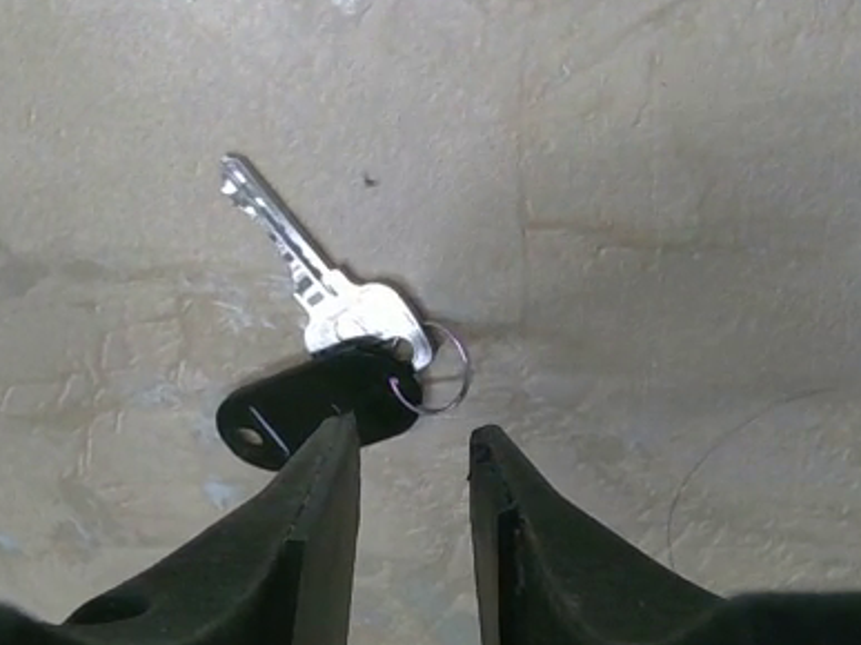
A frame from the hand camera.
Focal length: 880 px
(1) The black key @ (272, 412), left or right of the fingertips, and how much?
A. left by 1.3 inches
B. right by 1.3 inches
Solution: A
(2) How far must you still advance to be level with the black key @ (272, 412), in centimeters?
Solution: 2.2 centimeters
